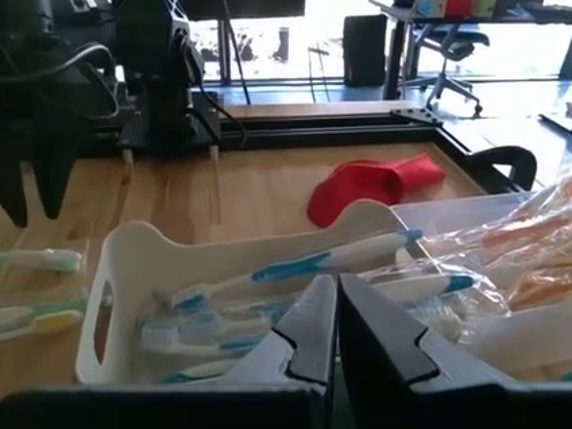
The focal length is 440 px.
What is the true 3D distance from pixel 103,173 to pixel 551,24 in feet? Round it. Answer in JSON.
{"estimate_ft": 8}

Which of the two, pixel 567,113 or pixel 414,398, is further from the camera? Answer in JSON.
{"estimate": "pixel 567,113"}

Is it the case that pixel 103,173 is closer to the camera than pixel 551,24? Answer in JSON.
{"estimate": true}

